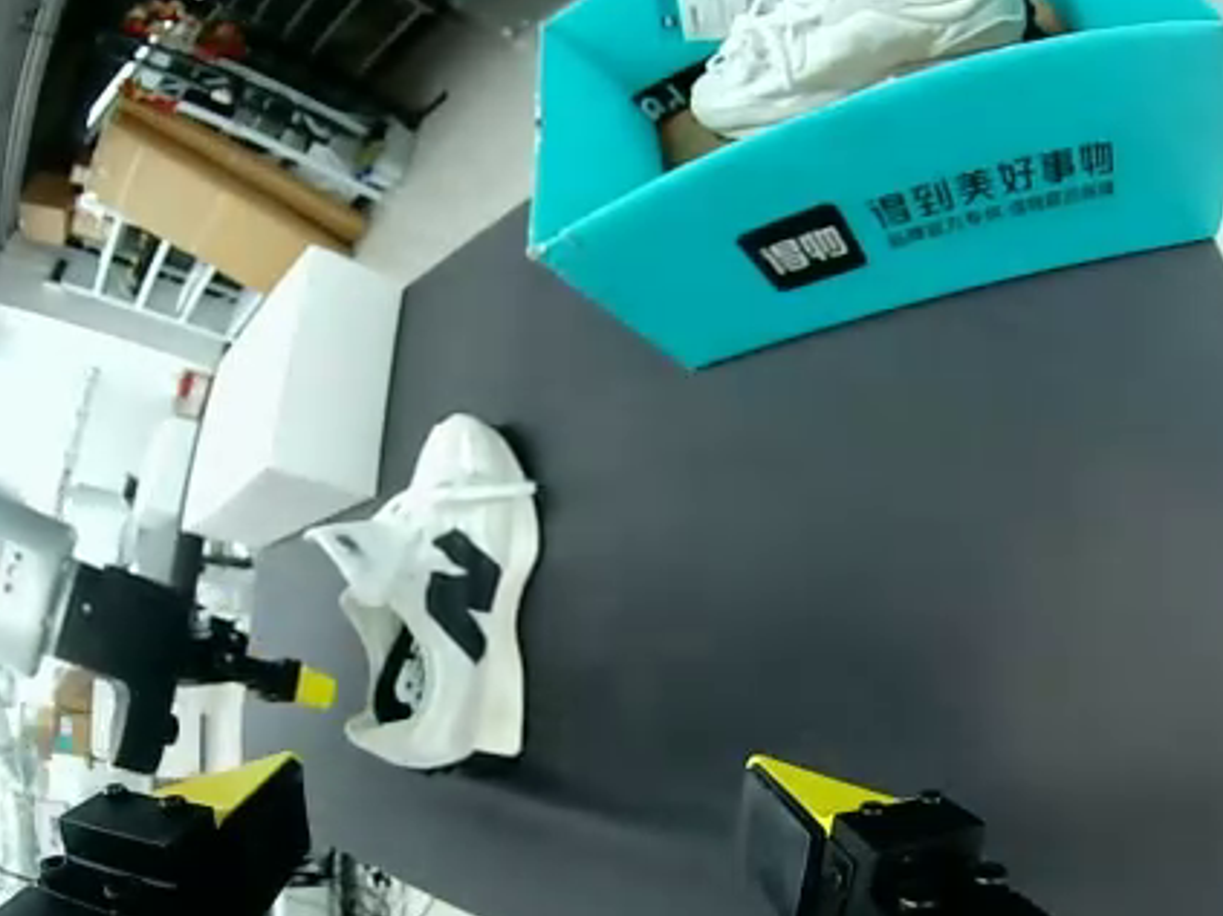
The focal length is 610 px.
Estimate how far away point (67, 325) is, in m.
3.60
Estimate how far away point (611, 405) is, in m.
0.45
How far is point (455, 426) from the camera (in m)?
0.50
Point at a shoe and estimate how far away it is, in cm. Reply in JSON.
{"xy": [438, 564], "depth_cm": 44.0}
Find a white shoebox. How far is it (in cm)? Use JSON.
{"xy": [287, 449], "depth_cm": 60.7}
